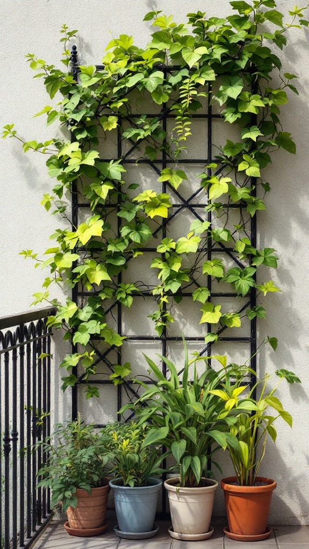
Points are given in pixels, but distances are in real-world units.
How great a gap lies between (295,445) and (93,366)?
3.95 feet

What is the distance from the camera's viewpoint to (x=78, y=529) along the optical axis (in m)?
3.09

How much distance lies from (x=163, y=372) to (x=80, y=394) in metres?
0.49

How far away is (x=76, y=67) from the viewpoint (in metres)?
3.38

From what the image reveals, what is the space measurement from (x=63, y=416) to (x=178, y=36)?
218cm

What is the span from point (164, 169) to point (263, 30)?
3.15ft

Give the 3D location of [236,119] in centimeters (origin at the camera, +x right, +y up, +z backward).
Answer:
(45, 86, -336)

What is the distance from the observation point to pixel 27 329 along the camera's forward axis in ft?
9.50

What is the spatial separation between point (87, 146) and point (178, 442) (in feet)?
5.52

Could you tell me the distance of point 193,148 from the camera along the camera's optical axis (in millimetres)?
3424

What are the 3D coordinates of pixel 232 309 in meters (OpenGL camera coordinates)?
(0.44, -0.20, -3.43)

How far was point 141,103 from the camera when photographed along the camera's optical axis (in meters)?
3.40

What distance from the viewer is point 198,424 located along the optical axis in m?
3.11

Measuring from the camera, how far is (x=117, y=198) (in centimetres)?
341

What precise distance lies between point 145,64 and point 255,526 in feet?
8.14

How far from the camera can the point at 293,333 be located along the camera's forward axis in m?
3.40

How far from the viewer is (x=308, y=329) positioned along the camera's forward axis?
3398 mm

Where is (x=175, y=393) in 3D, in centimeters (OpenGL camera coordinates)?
(11, -61, -312)
